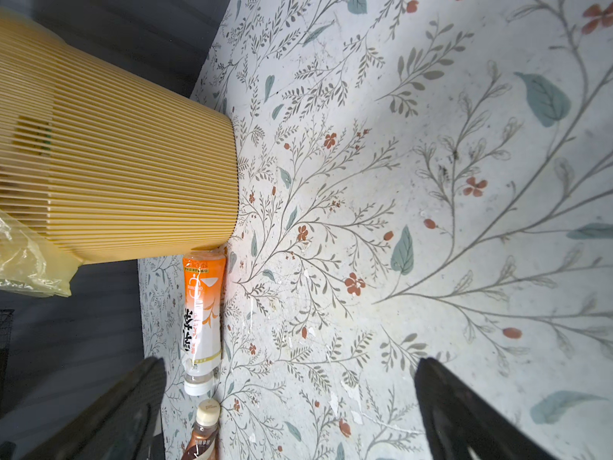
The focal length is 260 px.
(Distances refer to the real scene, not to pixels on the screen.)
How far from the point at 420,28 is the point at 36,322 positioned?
973 mm

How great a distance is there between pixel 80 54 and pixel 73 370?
74.0 centimetres

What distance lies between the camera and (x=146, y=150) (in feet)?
0.913

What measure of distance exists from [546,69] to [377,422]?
0.238 meters

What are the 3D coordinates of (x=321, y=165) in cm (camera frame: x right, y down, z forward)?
(1.4, -5.9, 25.4)

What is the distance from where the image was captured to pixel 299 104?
0.912 ft

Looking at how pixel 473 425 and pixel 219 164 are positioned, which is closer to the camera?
pixel 473 425

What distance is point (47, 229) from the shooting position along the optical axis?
0.722 feet

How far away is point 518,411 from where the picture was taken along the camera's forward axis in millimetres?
149

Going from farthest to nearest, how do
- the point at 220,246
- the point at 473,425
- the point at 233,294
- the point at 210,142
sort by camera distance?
the point at 220,246 > the point at 233,294 > the point at 210,142 > the point at 473,425

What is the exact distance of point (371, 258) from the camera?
0.213 m

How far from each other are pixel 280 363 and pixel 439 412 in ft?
0.765

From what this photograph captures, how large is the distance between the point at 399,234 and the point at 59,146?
303 millimetres

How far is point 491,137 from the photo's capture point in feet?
0.520

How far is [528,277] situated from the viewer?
5.77 inches

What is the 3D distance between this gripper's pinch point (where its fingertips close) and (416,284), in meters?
0.125

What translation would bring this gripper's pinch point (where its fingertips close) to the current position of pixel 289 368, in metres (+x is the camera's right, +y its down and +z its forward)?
(-0.012, 0.090, 0.183)

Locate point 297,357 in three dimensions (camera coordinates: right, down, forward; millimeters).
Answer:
(-10, 124, 270)

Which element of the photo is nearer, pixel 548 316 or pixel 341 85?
pixel 548 316

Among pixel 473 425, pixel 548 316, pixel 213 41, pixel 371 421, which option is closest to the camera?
pixel 473 425

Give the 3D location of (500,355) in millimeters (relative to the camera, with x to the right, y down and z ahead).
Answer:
(109, 66, 154)

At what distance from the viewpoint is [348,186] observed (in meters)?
0.230

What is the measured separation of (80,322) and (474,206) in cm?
94.2

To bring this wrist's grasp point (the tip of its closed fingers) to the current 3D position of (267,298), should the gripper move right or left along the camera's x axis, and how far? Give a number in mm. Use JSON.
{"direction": "left", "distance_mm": 40}

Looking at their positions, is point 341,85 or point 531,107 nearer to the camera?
point 531,107

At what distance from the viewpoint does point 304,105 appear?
27.3cm

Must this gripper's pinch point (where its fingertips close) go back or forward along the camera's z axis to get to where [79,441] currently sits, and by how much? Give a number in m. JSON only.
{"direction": "back", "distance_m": 0.038}
